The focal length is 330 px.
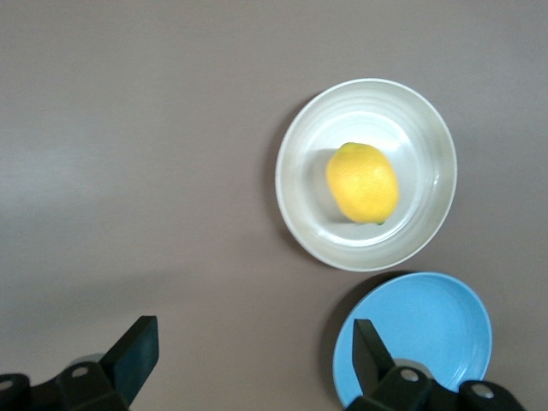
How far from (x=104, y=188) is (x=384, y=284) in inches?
12.06

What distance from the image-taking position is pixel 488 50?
373 mm

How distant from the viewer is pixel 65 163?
313 mm

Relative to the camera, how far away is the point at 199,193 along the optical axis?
33.8 centimetres

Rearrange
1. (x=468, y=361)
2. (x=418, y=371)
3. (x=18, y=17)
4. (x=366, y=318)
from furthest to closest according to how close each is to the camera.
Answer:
(x=468, y=361), (x=366, y=318), (x=18, y=17), (x=418, y=371)

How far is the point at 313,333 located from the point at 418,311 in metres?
0.128

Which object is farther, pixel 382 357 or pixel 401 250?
pixel 401 250

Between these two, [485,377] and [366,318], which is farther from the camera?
[485,377]

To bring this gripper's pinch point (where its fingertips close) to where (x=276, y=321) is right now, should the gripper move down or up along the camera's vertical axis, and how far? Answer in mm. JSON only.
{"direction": "down", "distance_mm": 63}

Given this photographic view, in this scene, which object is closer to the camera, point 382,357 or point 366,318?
point 382,357

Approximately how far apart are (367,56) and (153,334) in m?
0.335

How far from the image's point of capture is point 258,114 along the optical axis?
0.339 meters

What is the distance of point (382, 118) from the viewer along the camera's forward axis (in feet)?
1.163

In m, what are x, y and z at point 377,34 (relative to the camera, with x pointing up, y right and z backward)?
(0.185, 0.107, -0.349)

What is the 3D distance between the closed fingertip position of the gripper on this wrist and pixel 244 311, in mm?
205

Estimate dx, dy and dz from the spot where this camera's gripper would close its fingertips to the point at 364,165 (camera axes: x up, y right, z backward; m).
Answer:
(0.102, 0.089, -0.135)

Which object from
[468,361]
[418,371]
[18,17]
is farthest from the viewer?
[468,361]

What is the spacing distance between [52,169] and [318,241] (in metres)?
0.269

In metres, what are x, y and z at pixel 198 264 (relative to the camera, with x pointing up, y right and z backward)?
(-0.057, -0.082, -0.347)

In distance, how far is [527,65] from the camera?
1.259 feet

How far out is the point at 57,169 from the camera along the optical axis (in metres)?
0.312

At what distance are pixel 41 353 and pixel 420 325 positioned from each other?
41.4 centimetres

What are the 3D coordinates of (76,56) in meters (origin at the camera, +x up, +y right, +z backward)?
(0.141, -0.185, -0.304)

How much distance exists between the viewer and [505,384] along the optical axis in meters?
0.436

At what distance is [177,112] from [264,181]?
11.0 cm

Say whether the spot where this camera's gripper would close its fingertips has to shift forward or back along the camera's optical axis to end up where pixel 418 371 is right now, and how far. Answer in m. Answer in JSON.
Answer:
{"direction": "back", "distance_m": 0.059}

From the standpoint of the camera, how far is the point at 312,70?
34.2 centimetres
